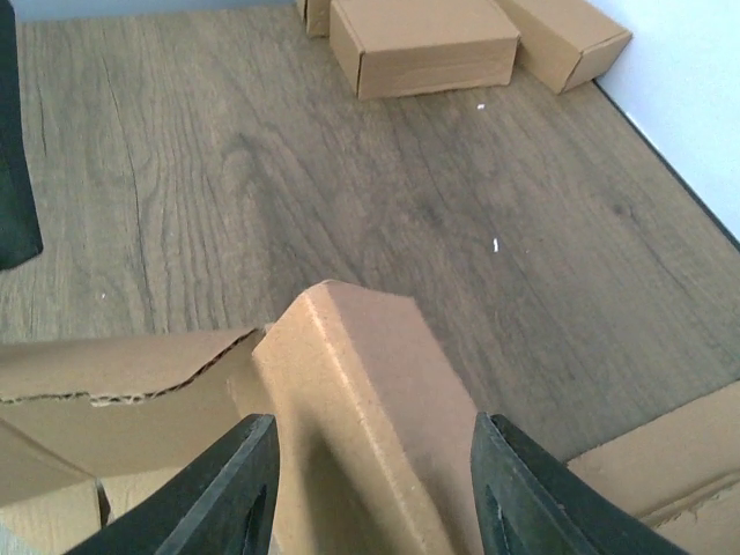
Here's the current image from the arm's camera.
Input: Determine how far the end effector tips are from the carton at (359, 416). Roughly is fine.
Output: About 6 mm.
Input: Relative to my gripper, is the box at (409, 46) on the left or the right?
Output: Right.
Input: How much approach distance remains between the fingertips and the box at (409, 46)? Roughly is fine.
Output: About 420 mm.
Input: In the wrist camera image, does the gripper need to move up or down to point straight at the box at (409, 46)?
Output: Up.
